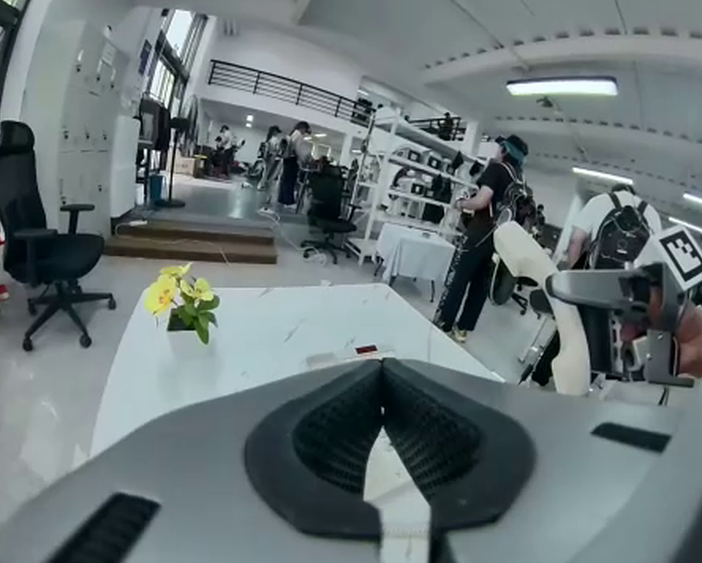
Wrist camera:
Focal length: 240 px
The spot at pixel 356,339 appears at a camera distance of 0.5m.
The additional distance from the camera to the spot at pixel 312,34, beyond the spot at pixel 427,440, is 1.9m.
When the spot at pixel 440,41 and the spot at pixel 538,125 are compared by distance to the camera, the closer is the spot at pixel 440,41.
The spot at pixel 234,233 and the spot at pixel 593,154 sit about 6.1m from each other.
